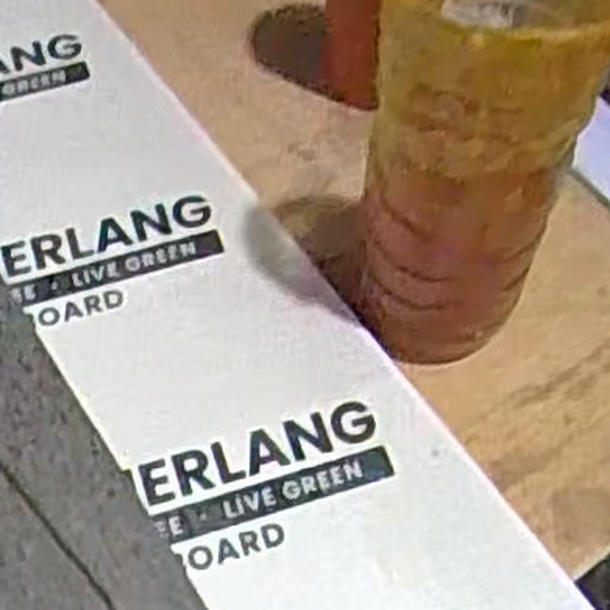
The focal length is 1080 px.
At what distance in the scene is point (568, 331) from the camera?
57.9cm

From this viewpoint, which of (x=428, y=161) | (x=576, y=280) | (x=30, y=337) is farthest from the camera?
(x=576, y=280)

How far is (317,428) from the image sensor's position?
20.50 inches

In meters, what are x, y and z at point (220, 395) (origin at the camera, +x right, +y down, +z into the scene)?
(-0.041, 0.044, 0.522)

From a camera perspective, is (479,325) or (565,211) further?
(565,211)

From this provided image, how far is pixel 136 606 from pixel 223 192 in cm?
22.7

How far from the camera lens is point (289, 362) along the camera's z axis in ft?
1.75

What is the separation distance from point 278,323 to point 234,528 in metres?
0.11

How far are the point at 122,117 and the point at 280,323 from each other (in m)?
0.16

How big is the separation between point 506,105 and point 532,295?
20.3 cm

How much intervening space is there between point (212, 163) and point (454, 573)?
0.829 feet

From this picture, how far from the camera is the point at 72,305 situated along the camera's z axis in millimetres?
544

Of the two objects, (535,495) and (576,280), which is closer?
(535,495)

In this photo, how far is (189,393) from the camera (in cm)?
52.1

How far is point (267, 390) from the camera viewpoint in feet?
1.72

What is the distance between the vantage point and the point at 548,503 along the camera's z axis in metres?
0.53

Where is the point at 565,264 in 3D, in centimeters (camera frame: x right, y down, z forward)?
(13.9, -2.2, 59.9)

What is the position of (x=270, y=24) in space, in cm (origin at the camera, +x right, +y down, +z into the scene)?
(-2.2, -18.2, 69.5)

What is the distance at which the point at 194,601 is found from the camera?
0.48 metres

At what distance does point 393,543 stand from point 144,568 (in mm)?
112

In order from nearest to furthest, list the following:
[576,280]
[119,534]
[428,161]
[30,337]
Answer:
[428,161] → [119,534] → [30,337] → [576,280]

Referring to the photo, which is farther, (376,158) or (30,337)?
(30,337)

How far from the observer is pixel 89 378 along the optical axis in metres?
0.52
